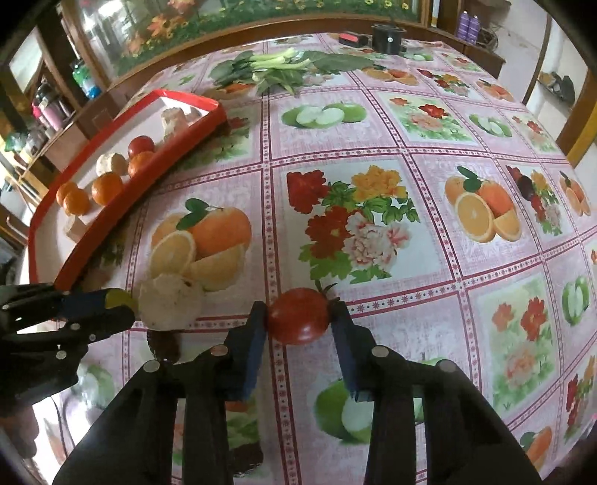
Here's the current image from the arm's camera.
State how much farther from the camera the surface at 281,75 is than the surface at 218,265.
92 mm
State how much farther from the camera the surface at 148,134 is than the tomato at 299,315.
124 mm
State how much farther from the camera the greens at 284,68 is than the surface at 419,321.
128 mm
